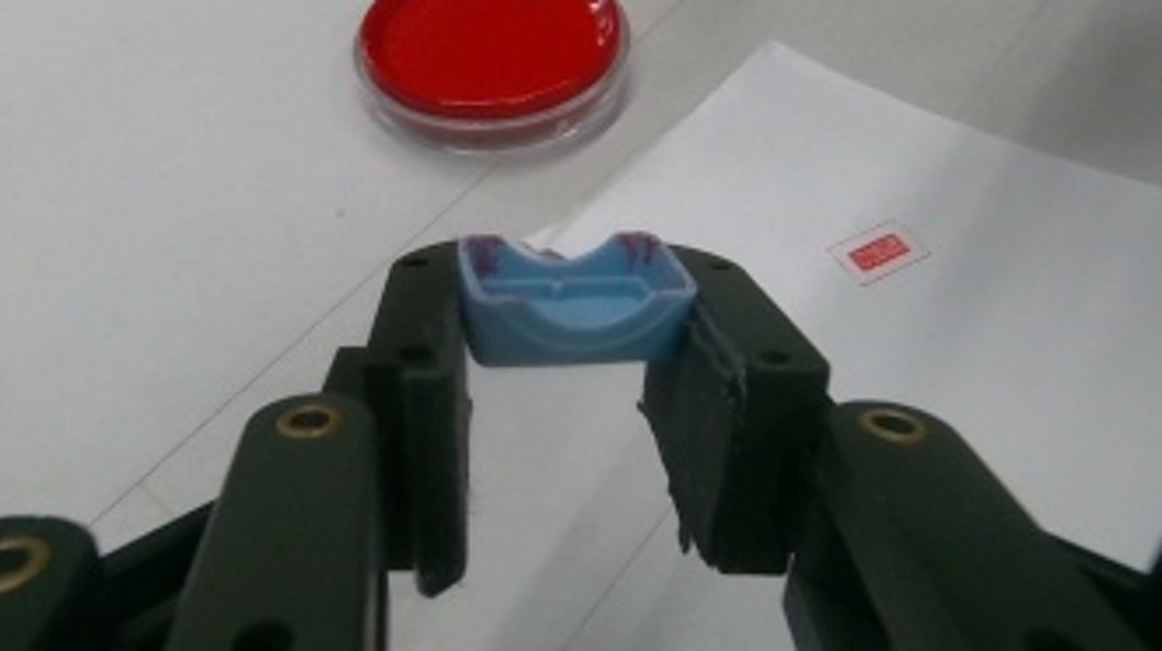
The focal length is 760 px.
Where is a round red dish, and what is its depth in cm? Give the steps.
Pixel: (488, 36)
Endpoints: (358, 47), (624, 47)
Size in pixels = 624 − 358 = 266 px
True size ≈ 7.5 cm
Distance = focal length × true size / size in pixels = 760 × 7.5 / 266 = 21.4 cm
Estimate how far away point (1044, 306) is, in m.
0.175
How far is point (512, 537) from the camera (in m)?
0.153
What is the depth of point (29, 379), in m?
0.179
